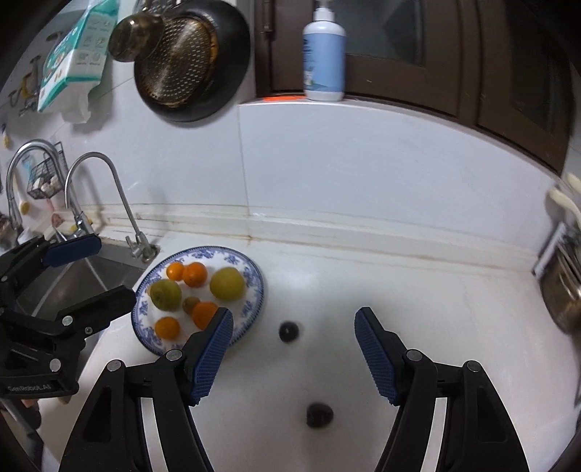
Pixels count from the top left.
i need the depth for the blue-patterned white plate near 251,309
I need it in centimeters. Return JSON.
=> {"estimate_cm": 28.8}
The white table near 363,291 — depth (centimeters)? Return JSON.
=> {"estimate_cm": 32.6}
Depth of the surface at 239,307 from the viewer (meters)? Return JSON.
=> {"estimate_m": 0.295}
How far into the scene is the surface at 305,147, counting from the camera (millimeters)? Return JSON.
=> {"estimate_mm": 307}
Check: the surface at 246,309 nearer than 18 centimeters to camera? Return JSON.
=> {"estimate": false}
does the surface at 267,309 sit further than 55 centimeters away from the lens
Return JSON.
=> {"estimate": false}
